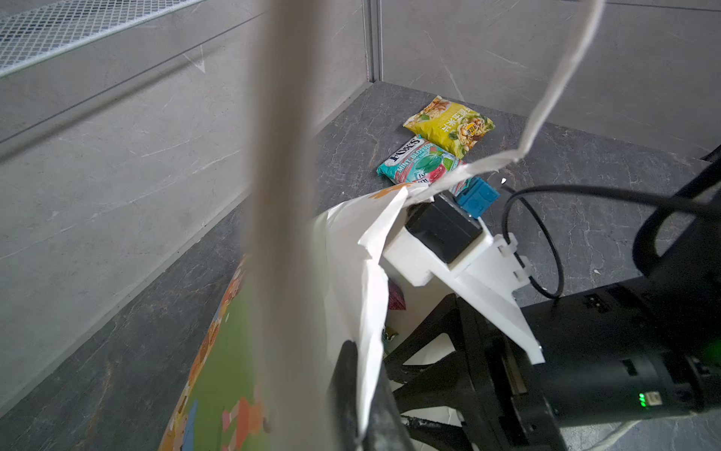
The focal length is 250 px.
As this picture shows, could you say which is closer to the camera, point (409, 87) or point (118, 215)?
point (118, 215)

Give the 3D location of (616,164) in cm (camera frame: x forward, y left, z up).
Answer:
(45.1, -45.9, 8.2)

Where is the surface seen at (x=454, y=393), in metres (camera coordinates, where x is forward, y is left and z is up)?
(0.127, -0.048, -0.085)

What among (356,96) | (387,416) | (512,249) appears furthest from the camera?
(356,96)

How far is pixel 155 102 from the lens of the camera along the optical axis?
0.35 meters

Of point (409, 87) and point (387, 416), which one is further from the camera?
point (409, 87)

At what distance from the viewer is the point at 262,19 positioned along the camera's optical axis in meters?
0.43

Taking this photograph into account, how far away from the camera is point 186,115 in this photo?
0.39m

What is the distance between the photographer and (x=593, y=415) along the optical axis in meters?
0.12

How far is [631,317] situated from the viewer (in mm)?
121

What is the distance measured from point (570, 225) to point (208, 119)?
602 mm

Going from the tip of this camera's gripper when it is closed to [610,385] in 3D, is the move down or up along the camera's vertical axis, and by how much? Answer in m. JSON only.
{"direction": "down", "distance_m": 0.024}

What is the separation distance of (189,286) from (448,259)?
416 mm

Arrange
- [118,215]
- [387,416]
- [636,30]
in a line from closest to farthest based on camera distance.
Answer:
[387,416], [118,215], [636,30]

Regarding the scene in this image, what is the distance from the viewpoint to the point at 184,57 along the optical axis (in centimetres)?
36.4

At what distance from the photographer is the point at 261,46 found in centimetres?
44.8

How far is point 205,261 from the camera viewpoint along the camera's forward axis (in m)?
0.42

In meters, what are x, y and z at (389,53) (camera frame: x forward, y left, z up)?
(0.701, -0.080, 0.415)

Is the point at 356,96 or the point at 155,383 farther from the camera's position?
the point at 356,96

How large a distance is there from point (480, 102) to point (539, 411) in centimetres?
68.7

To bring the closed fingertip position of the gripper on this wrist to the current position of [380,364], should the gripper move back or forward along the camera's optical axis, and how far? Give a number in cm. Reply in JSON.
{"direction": "back", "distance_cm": 2.1}

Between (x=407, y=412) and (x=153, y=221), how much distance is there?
1.477 feet

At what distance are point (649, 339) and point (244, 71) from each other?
1.798 feet

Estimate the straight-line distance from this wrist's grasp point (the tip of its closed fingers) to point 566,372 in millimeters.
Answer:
108

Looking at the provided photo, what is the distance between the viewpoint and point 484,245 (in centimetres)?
12.4

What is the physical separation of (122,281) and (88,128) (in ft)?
0.72

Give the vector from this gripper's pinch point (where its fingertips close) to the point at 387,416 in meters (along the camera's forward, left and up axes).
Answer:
(-0.032, -0.007, 0.004)
